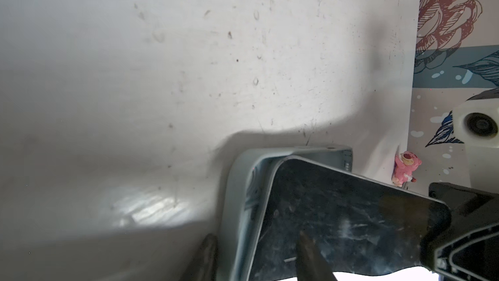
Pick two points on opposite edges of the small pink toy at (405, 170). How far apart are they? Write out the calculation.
True size: about 5.5 cm
Edges: (404, 182), (409, 152)
Apparent size = sqrt((409 - 404)^2 + (182 - 152)^2) = 30 px
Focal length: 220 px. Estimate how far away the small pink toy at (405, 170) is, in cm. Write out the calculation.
Distance from the camera = focal length * true size / apparent size = 220 * 5.5 / 30 = 40.3 cm
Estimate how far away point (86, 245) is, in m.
0.063
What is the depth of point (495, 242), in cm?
15.6
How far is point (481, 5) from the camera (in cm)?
46.4
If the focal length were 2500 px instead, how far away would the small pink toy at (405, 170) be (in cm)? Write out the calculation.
Distance from the camera = focal length * true size / apparent size = 2500 * 5.5 / 30 = 458.3 cm
